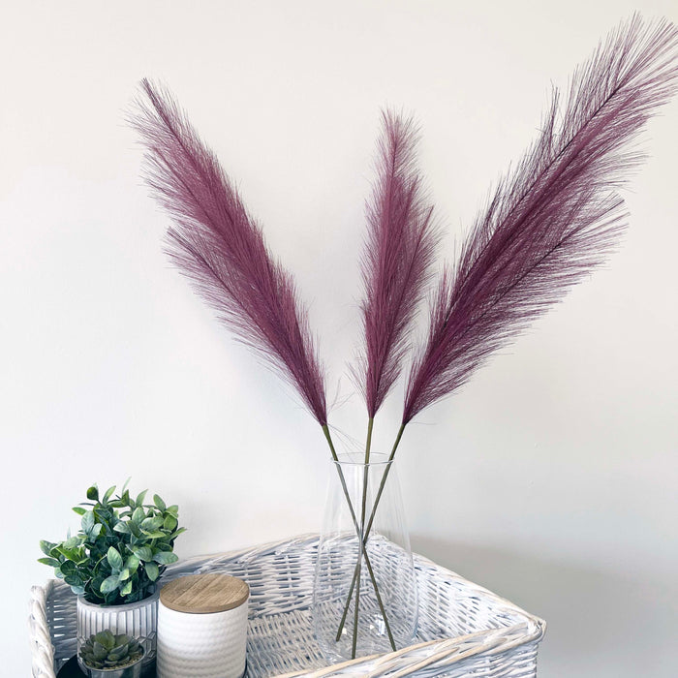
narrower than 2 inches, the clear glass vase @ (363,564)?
No
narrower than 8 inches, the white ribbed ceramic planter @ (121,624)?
Yes
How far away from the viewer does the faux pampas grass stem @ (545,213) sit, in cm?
117.8 centimeters
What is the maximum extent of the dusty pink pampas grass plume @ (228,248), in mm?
473 millimeters
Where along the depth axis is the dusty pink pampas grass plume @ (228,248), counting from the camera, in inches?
47.1 inches
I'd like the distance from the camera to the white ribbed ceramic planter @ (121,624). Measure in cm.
110.3 centimeters
